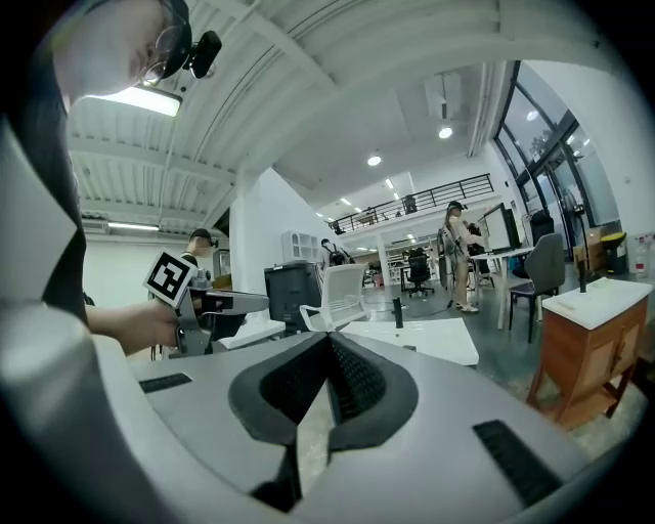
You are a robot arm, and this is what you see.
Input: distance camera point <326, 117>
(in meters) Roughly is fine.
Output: about 1.3 m
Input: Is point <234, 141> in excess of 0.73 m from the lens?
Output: yes
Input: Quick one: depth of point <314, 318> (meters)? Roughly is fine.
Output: about 1.4 m
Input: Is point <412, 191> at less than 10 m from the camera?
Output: yes
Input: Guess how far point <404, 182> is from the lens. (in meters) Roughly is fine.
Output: about 5.9 m
